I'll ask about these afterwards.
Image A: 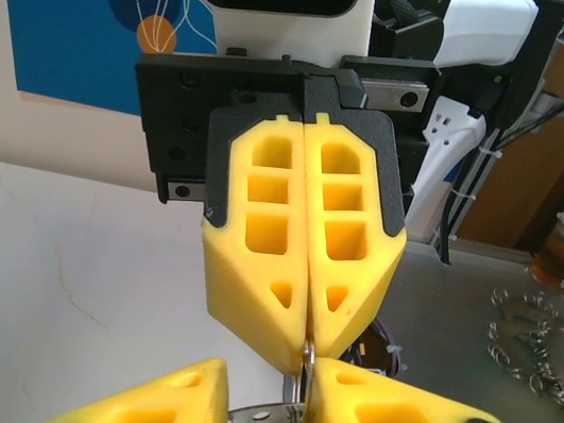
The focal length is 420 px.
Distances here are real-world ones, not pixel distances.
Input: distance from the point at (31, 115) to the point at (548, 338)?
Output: 911 mm
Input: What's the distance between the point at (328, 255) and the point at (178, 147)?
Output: 69 mm
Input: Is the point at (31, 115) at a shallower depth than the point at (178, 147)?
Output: No
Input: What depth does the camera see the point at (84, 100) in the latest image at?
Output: 692 mm
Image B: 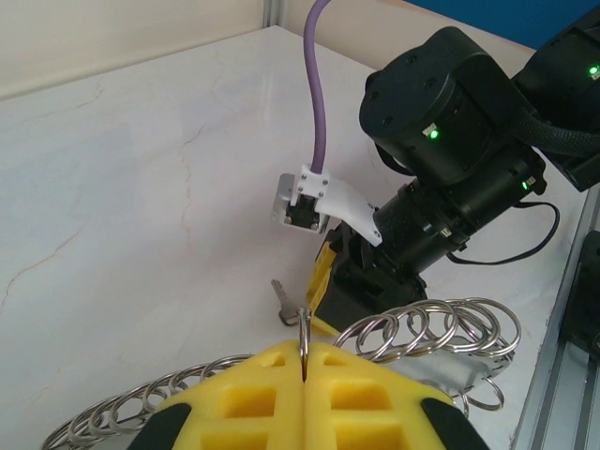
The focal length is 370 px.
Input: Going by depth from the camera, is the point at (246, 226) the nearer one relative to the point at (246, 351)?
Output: No
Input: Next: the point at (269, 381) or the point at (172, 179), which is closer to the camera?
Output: The point at (269, 381)
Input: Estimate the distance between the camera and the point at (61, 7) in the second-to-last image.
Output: 622 mm
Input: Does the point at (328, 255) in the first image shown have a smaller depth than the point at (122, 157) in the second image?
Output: Yes
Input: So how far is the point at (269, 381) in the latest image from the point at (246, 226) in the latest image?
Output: 342 mm
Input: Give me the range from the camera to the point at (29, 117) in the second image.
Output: 484 mm
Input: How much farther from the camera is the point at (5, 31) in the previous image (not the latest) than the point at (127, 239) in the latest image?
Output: 266 mm
